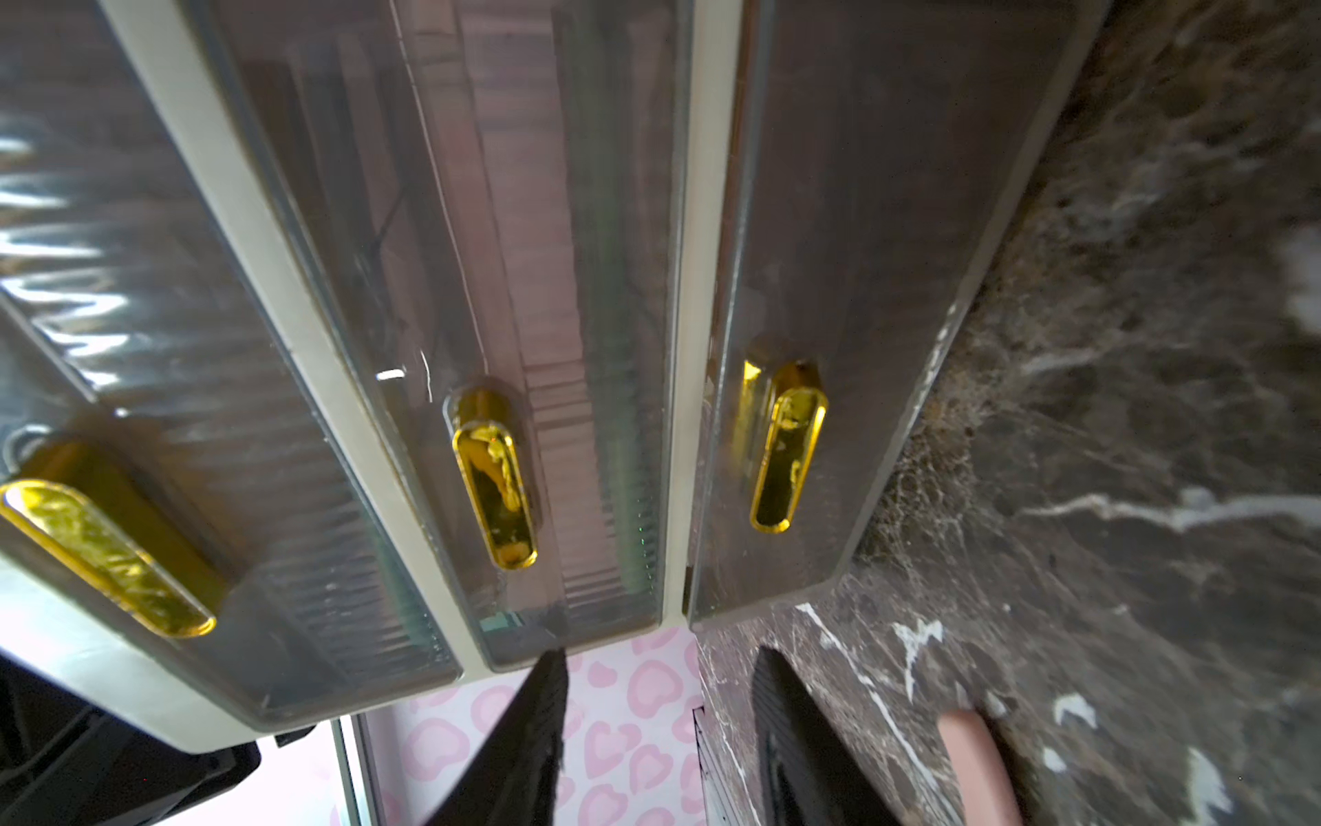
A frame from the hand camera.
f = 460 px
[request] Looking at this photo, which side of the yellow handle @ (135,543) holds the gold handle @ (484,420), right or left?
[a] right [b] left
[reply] [a]
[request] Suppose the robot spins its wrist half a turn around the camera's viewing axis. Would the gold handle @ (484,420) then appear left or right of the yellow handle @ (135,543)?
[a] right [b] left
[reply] [b]
